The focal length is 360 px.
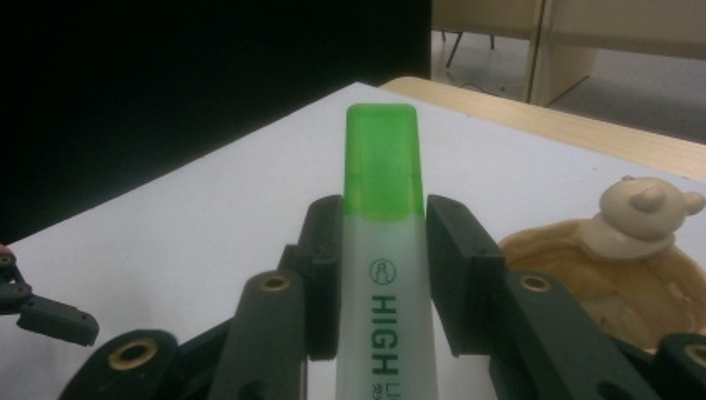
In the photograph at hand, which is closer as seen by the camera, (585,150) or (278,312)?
(278,312)

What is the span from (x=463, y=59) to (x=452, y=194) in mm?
2218

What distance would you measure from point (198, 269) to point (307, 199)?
0.11 m

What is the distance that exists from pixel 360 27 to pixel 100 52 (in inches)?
25.44

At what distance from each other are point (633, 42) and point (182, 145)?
1548 mm

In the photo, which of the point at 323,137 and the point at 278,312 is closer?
the point at 278,312

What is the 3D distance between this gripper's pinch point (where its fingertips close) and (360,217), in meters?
0.03

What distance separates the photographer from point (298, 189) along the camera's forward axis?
0.34 metres

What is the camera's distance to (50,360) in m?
0.24

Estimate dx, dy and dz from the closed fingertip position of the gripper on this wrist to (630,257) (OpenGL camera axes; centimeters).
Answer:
(10.4, -1.5, -3.2)

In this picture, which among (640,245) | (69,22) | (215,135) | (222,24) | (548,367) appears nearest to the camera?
(548,367)

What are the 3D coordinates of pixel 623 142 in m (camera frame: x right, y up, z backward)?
(0.278, 0.060, -0.367)

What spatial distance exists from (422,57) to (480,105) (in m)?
0.86

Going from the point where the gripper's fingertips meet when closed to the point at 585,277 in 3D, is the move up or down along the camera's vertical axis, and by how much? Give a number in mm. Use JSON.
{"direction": "down", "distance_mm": 28}

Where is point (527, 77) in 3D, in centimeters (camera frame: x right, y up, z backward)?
(77.8, 54.8, -159.4)

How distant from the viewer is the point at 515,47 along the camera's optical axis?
7.421ft

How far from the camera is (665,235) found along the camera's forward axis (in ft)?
0.46

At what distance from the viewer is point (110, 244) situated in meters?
0.32

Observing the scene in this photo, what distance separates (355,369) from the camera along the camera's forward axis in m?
0.07

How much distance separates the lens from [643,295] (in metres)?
0.15

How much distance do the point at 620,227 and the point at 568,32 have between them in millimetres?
1621

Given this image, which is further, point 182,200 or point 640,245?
point 182,200

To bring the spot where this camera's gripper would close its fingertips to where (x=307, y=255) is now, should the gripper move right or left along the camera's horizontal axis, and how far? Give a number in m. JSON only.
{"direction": "left", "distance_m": 0.018}

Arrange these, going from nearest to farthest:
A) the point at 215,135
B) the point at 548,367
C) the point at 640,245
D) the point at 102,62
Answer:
the point at 548,367 < the point at 640,245 < the point at 102,62 < the point at 215,135

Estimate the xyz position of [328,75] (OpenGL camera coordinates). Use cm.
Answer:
(-6.3, 35.0, -100.8)

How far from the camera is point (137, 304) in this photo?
266 millimetres

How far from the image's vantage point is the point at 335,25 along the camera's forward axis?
961 millimetres
